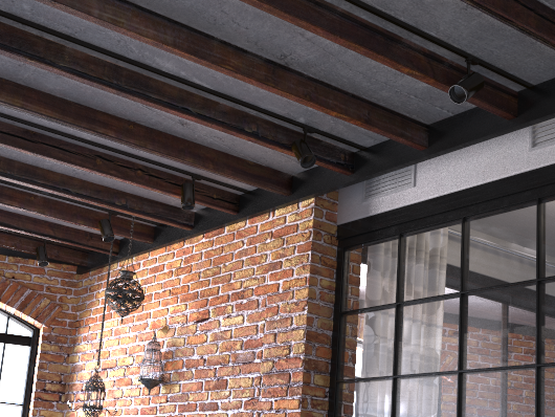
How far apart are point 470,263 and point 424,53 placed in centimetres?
113

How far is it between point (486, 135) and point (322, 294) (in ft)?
4.45

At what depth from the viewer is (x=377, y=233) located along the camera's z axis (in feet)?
16.5

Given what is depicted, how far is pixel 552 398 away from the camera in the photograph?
12.9ft

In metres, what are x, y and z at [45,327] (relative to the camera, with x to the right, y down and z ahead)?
(-1.85, 0.94, 7.26)

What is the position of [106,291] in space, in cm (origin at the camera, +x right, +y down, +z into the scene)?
(-112, 54, 597)

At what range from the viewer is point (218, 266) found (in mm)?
5852

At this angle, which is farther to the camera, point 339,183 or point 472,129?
point 339,183

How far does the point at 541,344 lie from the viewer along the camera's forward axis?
4.05 metres

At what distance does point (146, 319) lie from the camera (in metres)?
6.42

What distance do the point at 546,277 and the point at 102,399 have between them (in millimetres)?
3261

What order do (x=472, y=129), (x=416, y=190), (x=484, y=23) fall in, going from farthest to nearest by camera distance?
1. (x=416, y=190)
2. (x=472, y=129)
3. (x=484, y=23)

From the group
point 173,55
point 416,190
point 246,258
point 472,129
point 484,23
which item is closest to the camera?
point 484,23

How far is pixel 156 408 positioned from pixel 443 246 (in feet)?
7.87

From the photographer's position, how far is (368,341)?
16.1 ft

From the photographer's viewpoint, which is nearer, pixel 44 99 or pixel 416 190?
pixel 44 99

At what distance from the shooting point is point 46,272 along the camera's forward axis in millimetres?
7391

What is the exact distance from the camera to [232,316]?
5.58m

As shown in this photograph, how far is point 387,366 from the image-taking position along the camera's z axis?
186 inches

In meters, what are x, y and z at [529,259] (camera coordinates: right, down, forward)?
(1.11, 0.23, 4.22)

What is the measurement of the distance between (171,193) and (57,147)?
0.75 meters

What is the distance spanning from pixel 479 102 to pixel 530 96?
255mm

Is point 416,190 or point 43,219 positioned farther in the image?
point 43,219
